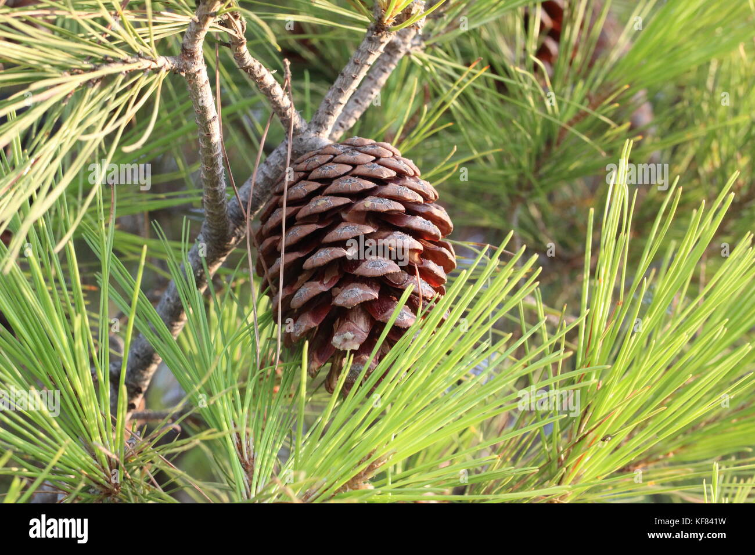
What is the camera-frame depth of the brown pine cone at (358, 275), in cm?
83.1
